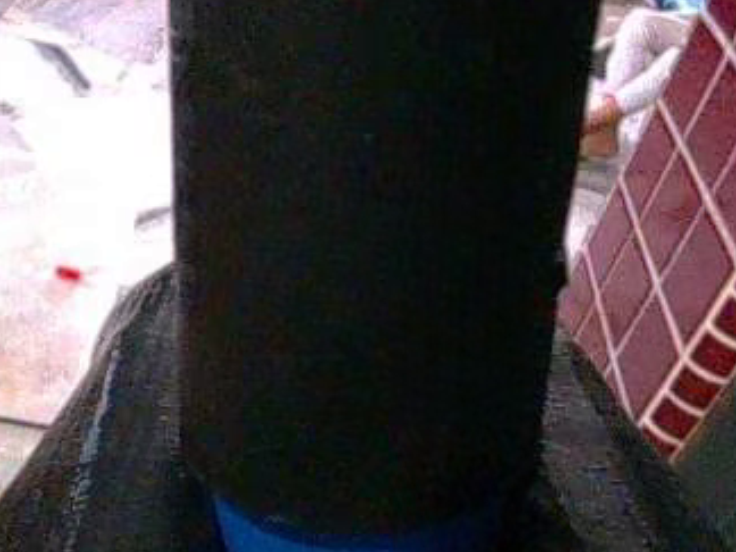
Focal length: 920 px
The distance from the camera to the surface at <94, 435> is 0.067m.
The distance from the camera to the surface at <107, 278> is 1.304m.
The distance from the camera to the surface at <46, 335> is 1.189m.
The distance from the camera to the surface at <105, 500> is 0.062m.
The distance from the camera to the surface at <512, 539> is 0.066m.
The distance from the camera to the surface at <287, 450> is 0.059m.
